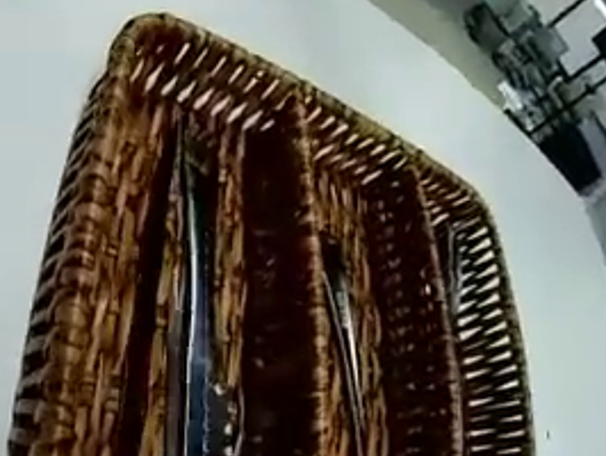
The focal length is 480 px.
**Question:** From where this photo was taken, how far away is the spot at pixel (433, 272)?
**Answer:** 23.5 cm

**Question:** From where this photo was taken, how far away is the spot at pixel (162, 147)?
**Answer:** 21.2 cm

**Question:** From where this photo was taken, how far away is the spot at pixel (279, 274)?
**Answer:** 18.9 cm

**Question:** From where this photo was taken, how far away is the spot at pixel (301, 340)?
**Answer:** 16.7 cm

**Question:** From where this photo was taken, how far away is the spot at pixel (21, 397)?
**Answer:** 12.0 cm

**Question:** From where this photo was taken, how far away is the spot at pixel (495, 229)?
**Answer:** 30.4 cm

